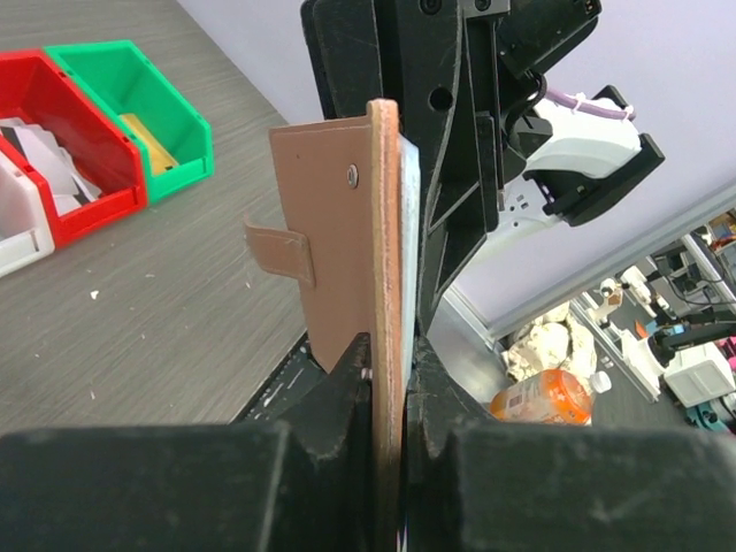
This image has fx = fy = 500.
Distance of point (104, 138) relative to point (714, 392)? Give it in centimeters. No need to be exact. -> 463 centimetres.
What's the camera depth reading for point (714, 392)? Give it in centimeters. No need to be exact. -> 383 centimetres.
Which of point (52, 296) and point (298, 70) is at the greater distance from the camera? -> Point (298, 70).
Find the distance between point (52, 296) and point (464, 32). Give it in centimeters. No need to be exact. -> 47 centimetres.
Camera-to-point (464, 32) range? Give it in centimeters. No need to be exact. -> 17 centimetres.
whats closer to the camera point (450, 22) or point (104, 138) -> Point (450, 22).
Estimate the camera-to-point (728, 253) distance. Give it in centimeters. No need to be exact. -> 402 centimetres.
